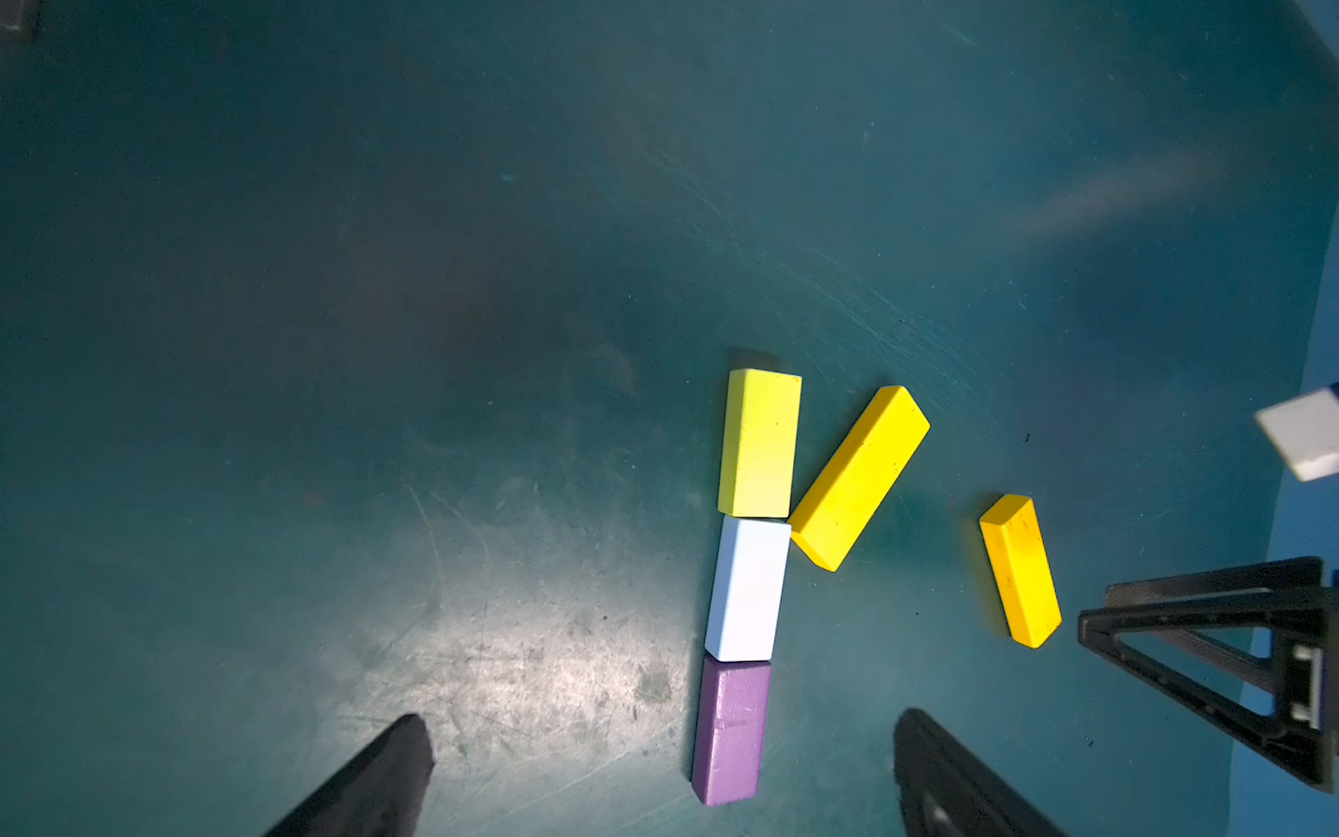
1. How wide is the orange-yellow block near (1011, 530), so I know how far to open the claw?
That'd be about 34 millimetres.
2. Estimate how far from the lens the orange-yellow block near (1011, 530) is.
270 millimetres or so.
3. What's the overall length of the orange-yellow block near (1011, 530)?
Around 94 millimetres long.
